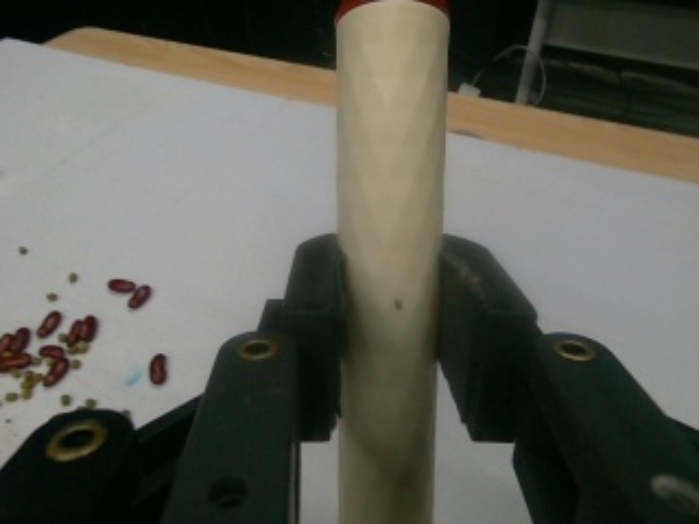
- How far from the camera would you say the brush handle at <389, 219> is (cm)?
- Approx. 8.9 centimetres
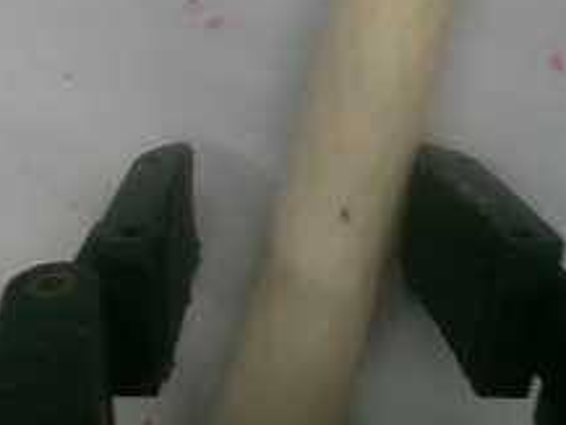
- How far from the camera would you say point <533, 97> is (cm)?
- Approx. 11.9 centimetres
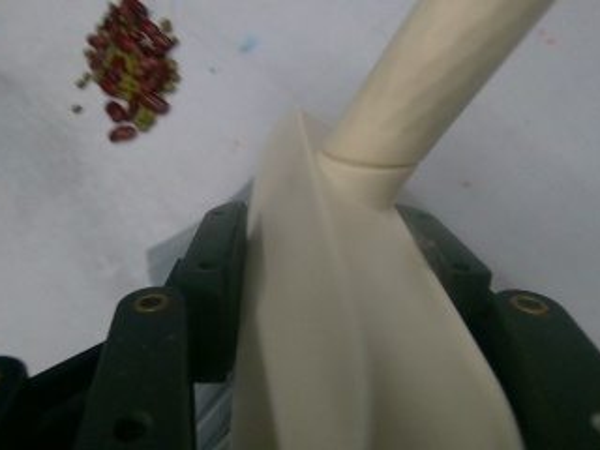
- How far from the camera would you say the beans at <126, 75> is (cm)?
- Approx. 21.9 centimetres
